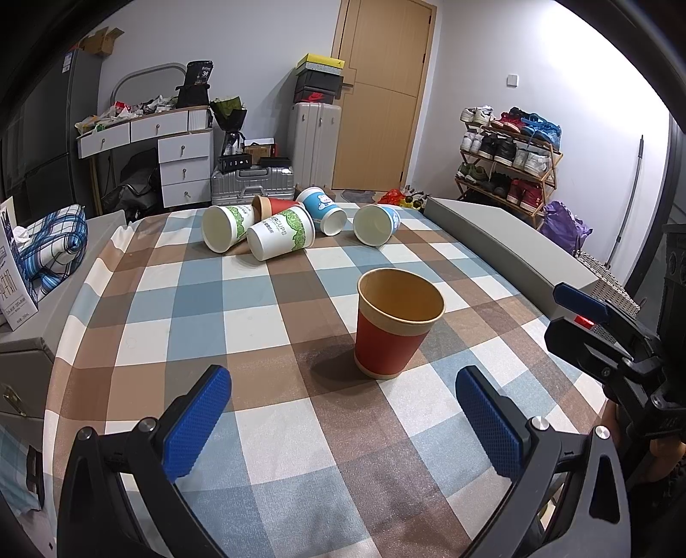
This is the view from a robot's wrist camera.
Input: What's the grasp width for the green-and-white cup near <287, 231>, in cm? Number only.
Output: 5.6
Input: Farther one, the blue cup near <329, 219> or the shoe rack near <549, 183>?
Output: shoe rack
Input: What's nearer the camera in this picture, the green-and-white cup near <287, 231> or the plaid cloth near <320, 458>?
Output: plaid cloth
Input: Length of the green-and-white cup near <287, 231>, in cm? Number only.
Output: 9.7
